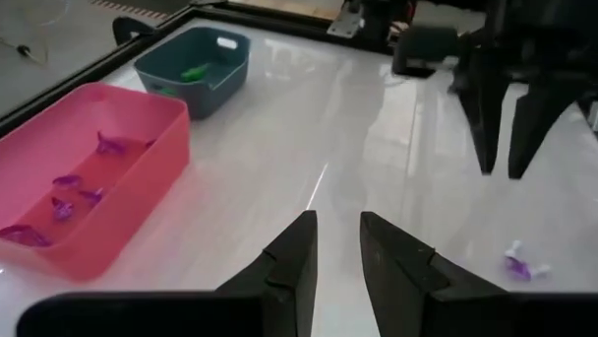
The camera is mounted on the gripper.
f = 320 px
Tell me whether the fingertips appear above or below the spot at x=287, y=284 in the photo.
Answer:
In the photo, the fingertips are above the spot at x=287, y=284.
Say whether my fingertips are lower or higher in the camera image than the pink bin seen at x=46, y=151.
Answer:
The fingertips are lower in the camera image.
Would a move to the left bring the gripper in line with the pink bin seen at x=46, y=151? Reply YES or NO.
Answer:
YES.
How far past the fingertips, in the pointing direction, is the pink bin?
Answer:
The pink bin is 7.8 in ahead.
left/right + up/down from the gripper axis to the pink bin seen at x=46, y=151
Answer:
Shift 10.6 in left and 1.3 in down.
